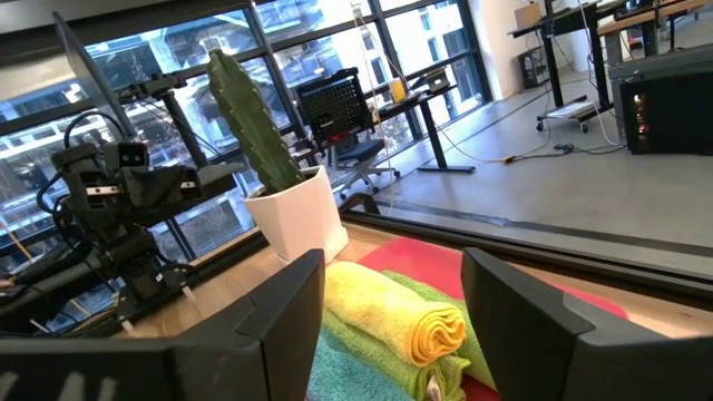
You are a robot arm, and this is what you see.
Input: What's the distance to the point at (321,184) from the camera position, in m? A rough figure will do. Answer in JSON.
Output: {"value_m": 0.6}
Input: Depth estimate for the point at (371,100), please. (Unit: m) A rough figure will do. Answer in JSON.
Output: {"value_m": 2.6}
Input: Is the camera more than 0.13 m away from the yellow roll at (429,328)? Answer in JSON.
Output: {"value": true}
Input: What's the distance from my viewpoint to the point at (20,47), in m? A rough figure will do. Answer in JSON.
Output: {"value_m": 2.7}
Input: Checking: how far is the point at (587,196) from my camera right now, in m? A rough figure will do. Answer in JSON.
Output: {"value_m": 2.1}
Input: Can you tell how far the point at (166,283) is from the camera, in m? A rough figure will do. Answer in JSON.
Output: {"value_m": 0.7}
